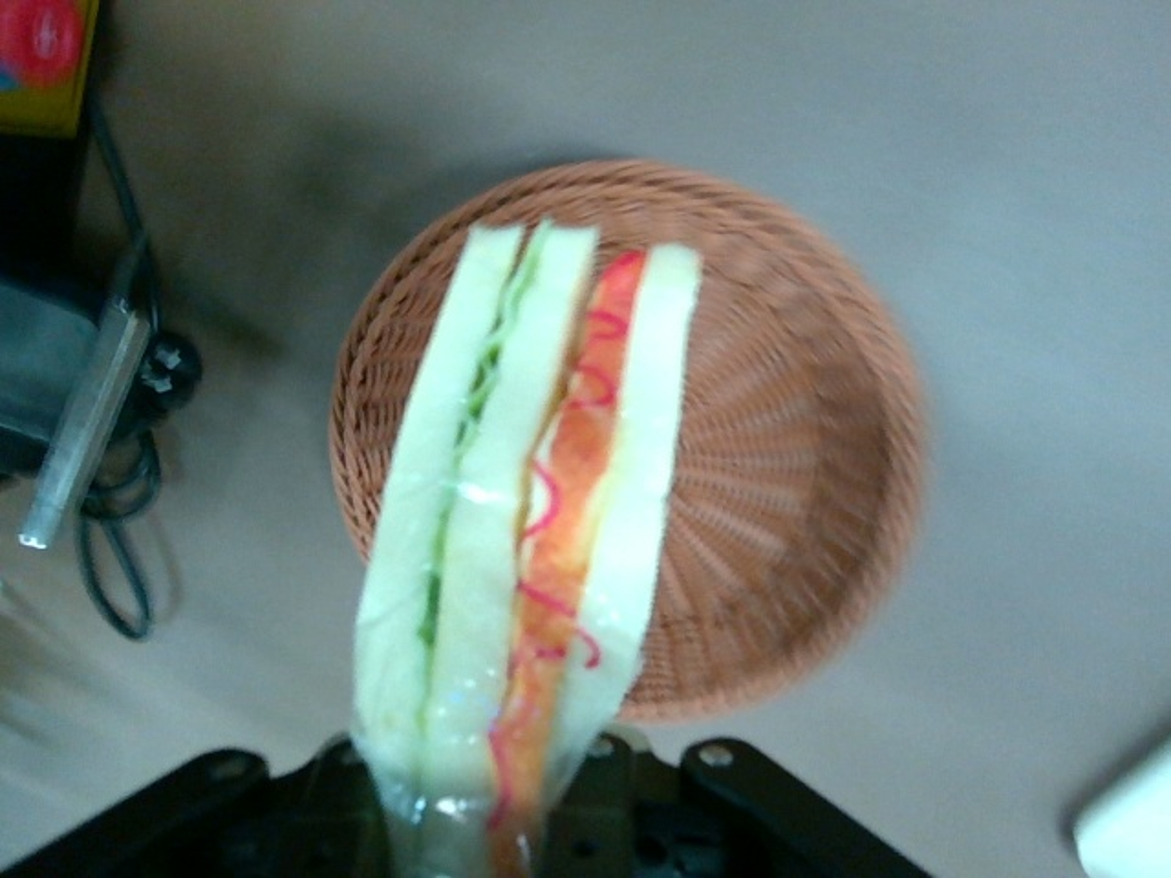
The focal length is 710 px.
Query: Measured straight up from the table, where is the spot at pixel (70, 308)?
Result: approx. 6.6 centimeters
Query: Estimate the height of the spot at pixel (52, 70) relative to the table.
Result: approx. 4.6 centimeters
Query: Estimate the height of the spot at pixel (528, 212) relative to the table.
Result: approx. 5.2 centimeters
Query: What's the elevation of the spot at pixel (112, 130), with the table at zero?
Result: approx. 0.0 centimeters
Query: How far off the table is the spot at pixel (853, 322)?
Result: approx. 5.8 centimeters
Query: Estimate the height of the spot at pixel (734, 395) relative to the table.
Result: approx. 1.6 centimeters
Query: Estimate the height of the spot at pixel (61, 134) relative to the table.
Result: approx. 2.2 centimeters
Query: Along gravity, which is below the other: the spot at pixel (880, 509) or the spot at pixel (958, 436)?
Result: the spot at pixel (958, 436)
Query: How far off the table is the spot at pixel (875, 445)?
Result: approx. 4.6 centimeters
